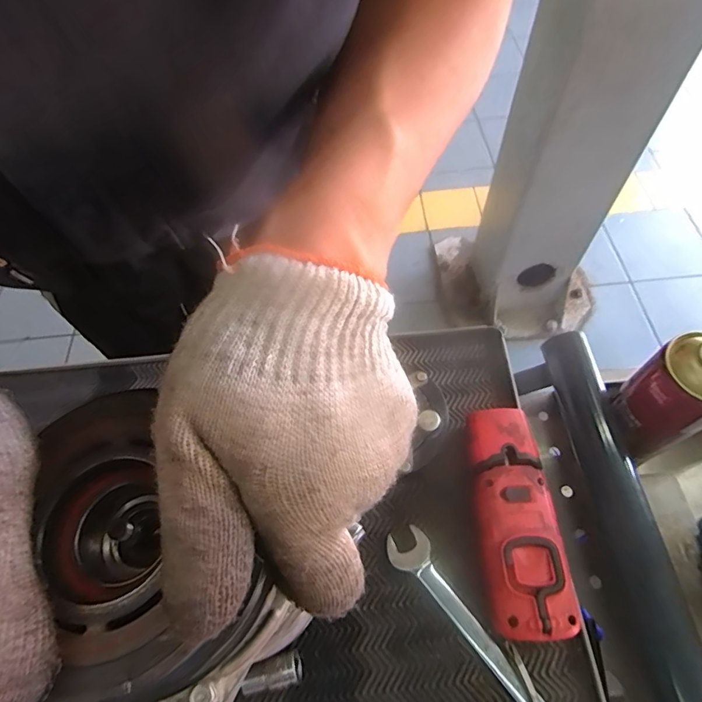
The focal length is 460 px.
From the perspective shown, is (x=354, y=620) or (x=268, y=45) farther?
(x=354, y=620)

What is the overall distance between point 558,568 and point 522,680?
74mm

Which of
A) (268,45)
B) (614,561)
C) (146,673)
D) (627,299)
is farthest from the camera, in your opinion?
(627,299)

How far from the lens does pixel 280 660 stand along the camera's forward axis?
12.20 inches

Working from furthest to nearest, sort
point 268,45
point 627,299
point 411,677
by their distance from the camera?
point 627,299 > point 411,677 > point 268,45

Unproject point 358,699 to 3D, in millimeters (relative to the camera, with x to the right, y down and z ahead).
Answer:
(5, 236, 310)

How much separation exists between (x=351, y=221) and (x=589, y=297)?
143.6 centimetres

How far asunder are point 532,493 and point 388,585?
12.9 cm

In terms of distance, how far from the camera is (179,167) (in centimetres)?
22.4

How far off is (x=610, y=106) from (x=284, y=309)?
95.7 centimetres

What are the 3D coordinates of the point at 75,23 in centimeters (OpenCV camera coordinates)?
(-9.3, -11.0, 15.4)

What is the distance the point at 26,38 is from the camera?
15.2cm

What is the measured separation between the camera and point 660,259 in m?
1.429

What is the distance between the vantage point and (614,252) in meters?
1.494

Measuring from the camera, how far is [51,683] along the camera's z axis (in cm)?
14.1

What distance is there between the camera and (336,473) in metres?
0.155

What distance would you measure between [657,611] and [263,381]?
1.219ft

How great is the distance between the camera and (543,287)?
1.297 m

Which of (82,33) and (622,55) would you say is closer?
(82,33)

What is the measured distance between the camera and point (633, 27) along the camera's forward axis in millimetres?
714

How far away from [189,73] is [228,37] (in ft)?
0.075

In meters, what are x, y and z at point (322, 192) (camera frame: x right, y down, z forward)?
(-0.011, -0.063, 0.181)

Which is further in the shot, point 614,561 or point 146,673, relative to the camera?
point 614,561
